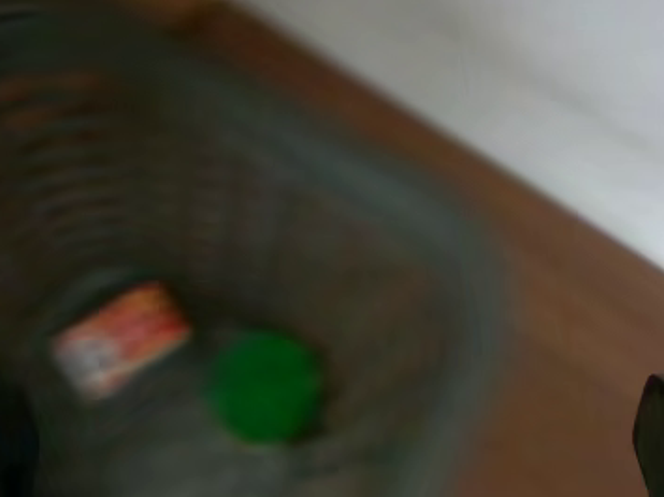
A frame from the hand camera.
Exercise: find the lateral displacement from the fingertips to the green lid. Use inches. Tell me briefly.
1.9 inches to the left.

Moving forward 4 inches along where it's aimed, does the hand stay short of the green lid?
Yes.

